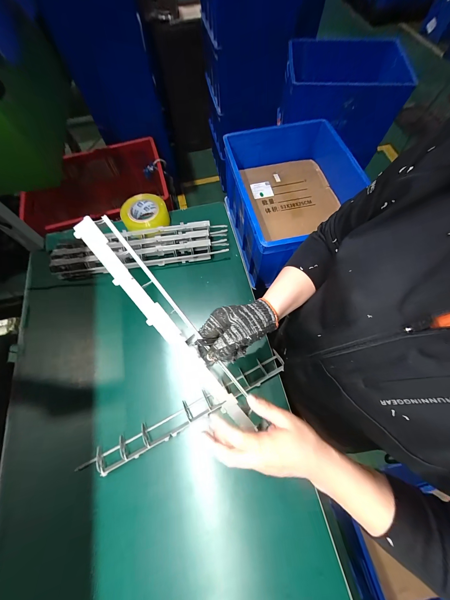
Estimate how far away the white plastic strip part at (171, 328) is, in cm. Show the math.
Endpoints: (83, 219), (255, 429)
Physical span ≈ 35.1 cm
Span in the image = √((255 − 83)² + (429 − 219)²) = 271 px
Focal length ≈ 220 px
Distance = focal length × physical span ÷ span in the image = 220 × 35.1 ÷ 271 = 28.5 cm
